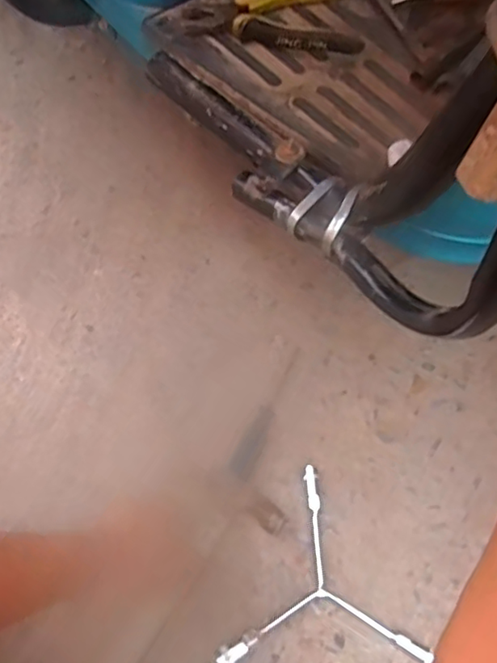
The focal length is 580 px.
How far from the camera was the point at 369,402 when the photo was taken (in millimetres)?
751

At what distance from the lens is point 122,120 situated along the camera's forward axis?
94.7 centimetres

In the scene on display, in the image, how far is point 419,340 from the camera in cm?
80.0

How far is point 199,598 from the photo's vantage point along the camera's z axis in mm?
613

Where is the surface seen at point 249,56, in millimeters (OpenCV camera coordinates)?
(0, -289, 617)

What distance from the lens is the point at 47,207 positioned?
0.863 metres

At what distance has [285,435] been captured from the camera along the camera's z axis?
713 millimetres

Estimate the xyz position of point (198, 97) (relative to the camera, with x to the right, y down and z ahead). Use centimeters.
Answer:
(-5.2, -24.0, 59.5)

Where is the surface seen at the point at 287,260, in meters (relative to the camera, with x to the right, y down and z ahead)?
(0.055, -0.103, 0.846)

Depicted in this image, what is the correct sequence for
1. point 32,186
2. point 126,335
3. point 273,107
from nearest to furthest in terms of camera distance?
1. point 273,107
2. point 126,335
3. point 32,186

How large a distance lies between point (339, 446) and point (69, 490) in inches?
12.92

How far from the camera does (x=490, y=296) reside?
1.245 ft

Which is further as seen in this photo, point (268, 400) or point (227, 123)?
point (268, 400)

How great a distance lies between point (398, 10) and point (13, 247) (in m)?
0.584

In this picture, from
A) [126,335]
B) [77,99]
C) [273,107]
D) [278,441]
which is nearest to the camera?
[273,107]

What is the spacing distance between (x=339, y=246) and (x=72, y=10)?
1.697ft

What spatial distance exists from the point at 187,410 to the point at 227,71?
1.293 feet

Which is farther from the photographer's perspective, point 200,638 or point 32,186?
point 32,186

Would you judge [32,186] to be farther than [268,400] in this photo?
Yes

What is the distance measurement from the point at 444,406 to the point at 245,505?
0.287 meters

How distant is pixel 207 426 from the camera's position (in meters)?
0.715

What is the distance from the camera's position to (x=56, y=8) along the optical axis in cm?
73.8

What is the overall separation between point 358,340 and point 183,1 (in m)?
0.464
